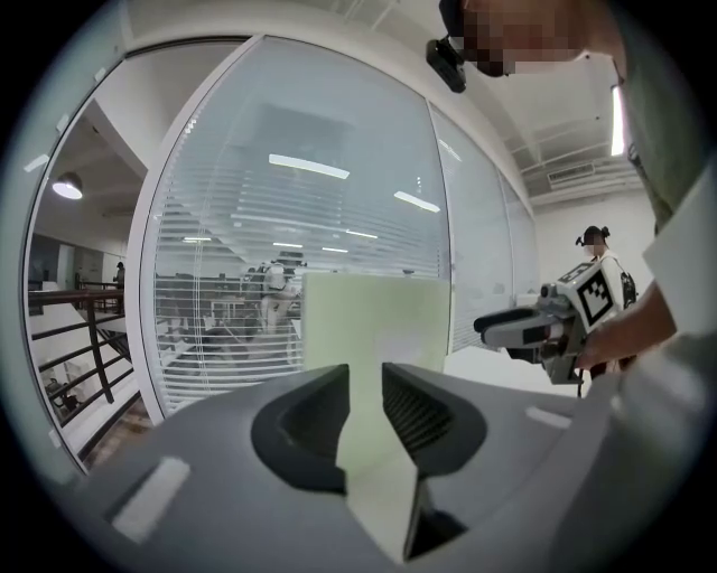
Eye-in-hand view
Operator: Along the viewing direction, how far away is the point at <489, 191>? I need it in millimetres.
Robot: It's about 1050 mm away.
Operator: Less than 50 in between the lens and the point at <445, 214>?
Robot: yep
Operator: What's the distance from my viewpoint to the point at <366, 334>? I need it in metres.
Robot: Close to 0.182 m.
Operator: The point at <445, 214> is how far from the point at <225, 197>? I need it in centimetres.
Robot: About 84.0 cm, straight-line.
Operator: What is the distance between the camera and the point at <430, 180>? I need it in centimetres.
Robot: Close to 68.0 cm.
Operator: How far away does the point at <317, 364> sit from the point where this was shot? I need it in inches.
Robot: Estimated at 6.1 in.
